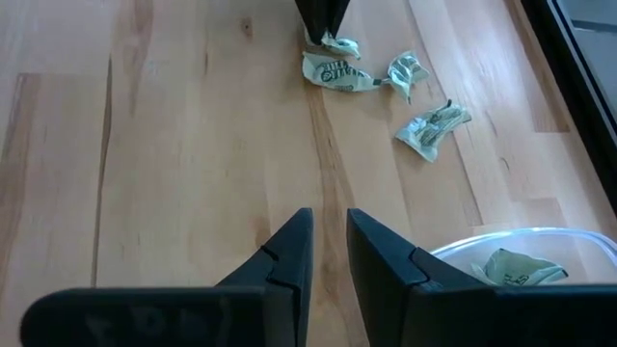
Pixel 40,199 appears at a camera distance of 0.15m.
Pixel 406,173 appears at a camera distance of 0.21m.
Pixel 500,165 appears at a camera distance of 0.23m.
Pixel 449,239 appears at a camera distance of 0.20m.
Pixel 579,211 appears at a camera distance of 0.24m.
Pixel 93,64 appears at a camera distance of 0.18m.
